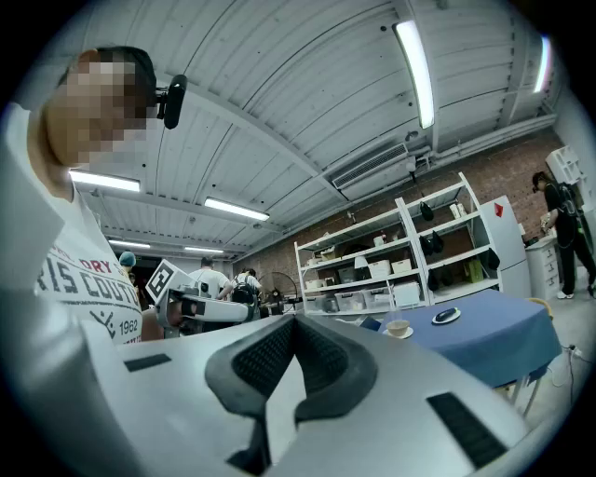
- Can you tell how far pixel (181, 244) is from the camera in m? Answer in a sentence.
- From the viewpoint of this photo, pixel (181, 244) is 3.30 metres away.
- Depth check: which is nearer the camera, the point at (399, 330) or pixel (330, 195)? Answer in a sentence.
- Comparing how far the point at (399, 330) and pixel (330, 195) are from the camera, the nearer is the point at (399, 330).
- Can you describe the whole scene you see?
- You are in a workshop-like room with a white ceiling, strip lights and a brick wall. A person in a white printed T-shirt and a cap is close by on the left, and other people are further back. There are white shelves holding containers and other items, and a table covered with a blue cloth on the right.
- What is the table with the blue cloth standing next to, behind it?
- It is standing in front of white shelving units.
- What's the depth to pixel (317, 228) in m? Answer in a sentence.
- Pixel (317, 228) lies at roughly 3.23 metres from the camera.
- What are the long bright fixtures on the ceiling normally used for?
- They are normally used to light up the room.
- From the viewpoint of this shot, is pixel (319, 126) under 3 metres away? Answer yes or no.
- Yes.
